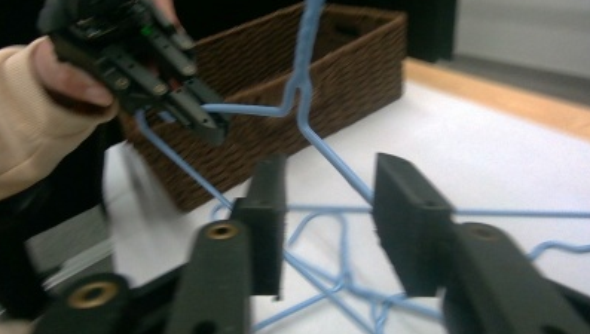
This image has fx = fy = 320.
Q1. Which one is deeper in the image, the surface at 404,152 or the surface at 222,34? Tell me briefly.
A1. The farther one is the surface at 222,34.

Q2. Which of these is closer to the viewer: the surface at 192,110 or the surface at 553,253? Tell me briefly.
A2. The surface at 192,110, I think.

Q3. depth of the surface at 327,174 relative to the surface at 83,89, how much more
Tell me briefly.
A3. Close to 5.6 inches.

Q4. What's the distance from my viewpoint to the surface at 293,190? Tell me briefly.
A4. About 15.3 inches from the camera.

